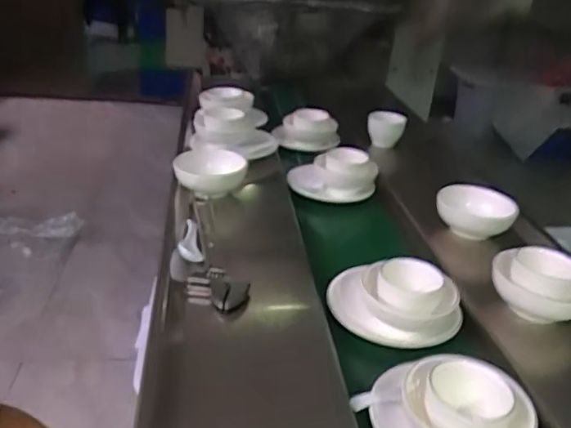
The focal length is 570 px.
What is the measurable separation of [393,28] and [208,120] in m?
0.871

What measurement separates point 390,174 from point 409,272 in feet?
2.129

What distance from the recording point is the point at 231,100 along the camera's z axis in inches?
50.02

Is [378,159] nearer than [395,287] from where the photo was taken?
No

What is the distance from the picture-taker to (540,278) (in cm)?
66.7

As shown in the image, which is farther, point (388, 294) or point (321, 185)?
point (321, 185)

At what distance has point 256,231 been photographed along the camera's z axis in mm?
1380

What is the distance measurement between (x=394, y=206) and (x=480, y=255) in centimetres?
21.0

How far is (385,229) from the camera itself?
3.537 feet

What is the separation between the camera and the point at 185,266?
0.739m

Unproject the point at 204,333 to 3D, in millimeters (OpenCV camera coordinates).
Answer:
(-150, 221, 1041)

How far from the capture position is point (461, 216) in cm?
84.8

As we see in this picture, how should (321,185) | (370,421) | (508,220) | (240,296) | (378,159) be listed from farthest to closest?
(378,159), (321,185), (508,220), (240,296), (370,421)

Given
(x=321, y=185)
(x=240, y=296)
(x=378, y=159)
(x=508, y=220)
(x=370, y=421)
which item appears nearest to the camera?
(x=370, y=421)

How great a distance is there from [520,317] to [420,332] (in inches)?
5.04

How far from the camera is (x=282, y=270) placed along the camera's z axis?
136.8 centimetres

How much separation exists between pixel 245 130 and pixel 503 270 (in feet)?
1.862

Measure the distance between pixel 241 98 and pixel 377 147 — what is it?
318 millimetres

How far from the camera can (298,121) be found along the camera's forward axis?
1.234 metres

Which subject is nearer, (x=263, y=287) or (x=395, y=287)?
(x=395, y=287)

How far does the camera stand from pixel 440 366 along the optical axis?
21.08 inches

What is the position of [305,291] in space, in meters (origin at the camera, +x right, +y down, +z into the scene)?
(0.049, 0.189, 1.382)

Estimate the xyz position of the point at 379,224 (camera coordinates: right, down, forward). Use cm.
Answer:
(17.7, 1.9, 106.2)
